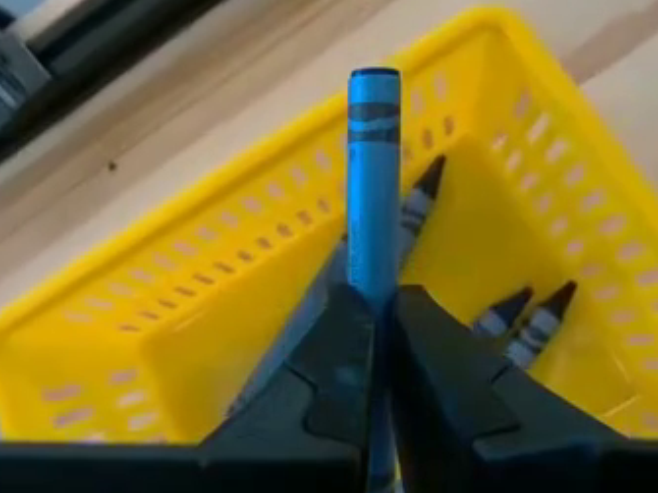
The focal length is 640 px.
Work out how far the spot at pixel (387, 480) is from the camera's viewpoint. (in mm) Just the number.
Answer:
96
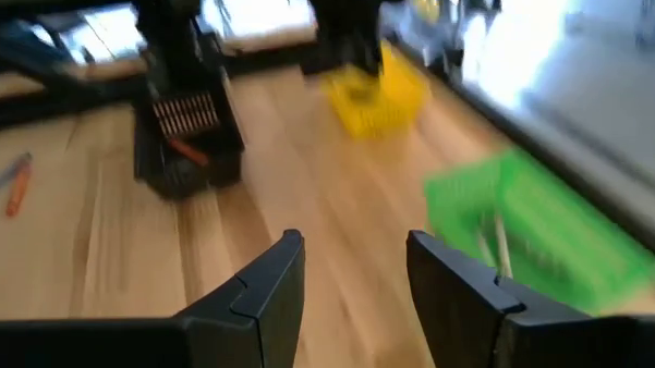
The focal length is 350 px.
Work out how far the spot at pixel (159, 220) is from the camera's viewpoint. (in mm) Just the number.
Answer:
379
